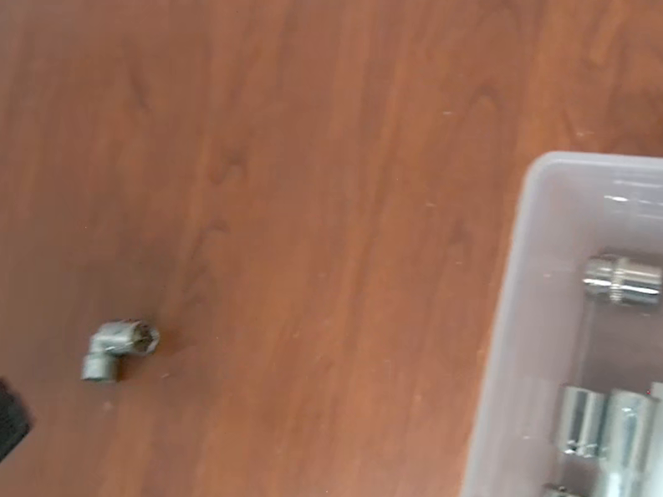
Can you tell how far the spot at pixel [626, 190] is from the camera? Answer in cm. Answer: 14.4 cm.
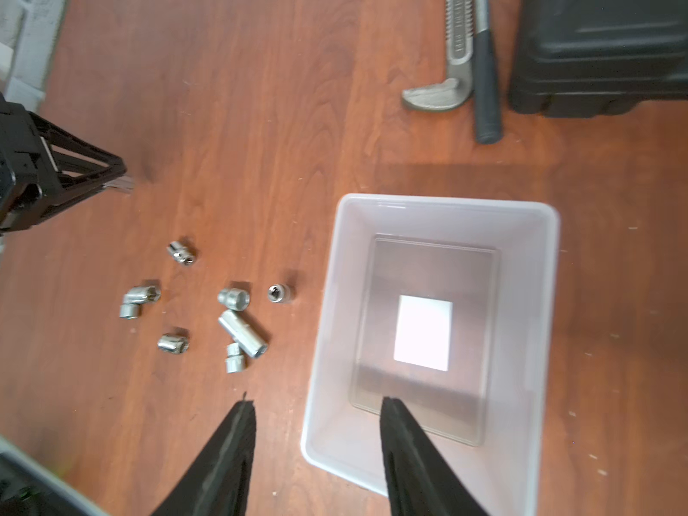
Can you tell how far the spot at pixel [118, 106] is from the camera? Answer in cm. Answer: 38.7 cm.
